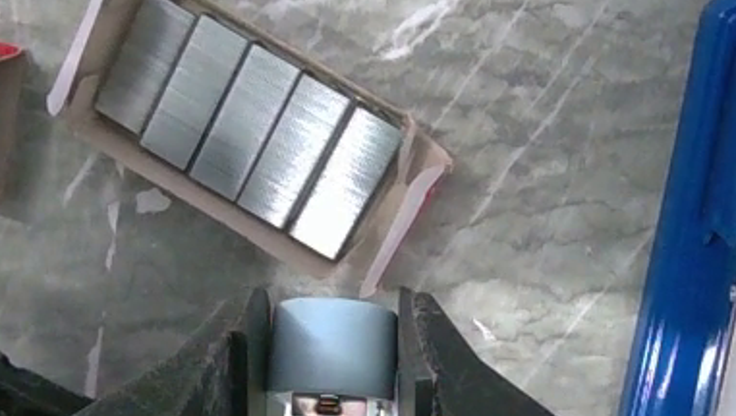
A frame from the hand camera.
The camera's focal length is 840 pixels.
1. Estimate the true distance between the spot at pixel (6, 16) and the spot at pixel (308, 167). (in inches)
Around 3.2 inches.
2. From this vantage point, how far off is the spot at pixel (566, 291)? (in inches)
Around 7.7 inches.
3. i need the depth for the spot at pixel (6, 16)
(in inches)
Around 7.8 inches.
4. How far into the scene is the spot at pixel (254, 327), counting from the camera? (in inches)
Around 5.0 inches.
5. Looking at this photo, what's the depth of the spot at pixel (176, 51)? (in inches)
Around 7.4 inches.
